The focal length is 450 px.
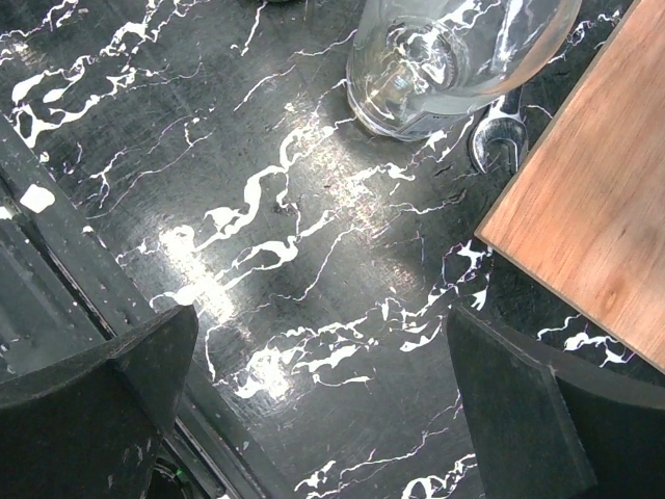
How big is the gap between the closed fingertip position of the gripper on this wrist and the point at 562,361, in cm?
7.6

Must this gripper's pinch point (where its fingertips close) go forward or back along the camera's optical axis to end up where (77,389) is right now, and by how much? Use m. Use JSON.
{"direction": "back", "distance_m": 0.071}

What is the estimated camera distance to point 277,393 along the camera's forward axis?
1.087 ft

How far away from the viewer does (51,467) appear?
2.72 inches

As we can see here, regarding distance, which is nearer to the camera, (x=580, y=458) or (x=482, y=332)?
(x=580, y=458)

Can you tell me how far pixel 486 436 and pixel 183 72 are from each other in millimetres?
298

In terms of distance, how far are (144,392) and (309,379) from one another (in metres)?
0.239

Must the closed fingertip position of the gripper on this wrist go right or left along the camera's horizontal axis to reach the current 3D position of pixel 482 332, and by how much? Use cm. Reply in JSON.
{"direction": "right", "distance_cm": 4.3}

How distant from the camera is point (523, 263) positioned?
33.2 centimetres

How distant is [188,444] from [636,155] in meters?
0.395

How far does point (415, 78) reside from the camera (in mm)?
273

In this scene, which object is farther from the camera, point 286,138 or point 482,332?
point 286,138

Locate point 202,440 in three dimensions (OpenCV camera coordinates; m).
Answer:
(-0.096, 0.140, 0.328)

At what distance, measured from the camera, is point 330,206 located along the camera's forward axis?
1.076 feet

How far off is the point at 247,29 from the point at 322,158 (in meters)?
0.104

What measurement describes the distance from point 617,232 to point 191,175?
0.317 meters

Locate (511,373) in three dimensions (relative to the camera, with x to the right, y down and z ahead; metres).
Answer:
(0.039, 0.027, 0.098)

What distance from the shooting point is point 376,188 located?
1.086 feet

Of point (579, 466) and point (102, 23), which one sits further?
point (102, 23)

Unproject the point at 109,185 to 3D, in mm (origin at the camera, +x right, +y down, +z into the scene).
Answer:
(-156, -45, 311)

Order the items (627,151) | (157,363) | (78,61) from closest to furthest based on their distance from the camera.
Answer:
(157,363), (78,61), (627,151)

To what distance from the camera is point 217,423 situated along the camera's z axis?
1.077 ft

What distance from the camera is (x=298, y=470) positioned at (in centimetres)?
33.6

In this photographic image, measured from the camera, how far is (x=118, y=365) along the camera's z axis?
9.3 centimetres

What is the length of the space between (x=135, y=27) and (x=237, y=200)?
13.6 centimetres

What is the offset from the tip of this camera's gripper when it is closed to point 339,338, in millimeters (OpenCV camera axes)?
(9, 45, 185)

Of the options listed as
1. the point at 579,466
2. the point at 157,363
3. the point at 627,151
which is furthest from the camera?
the point at 627,151
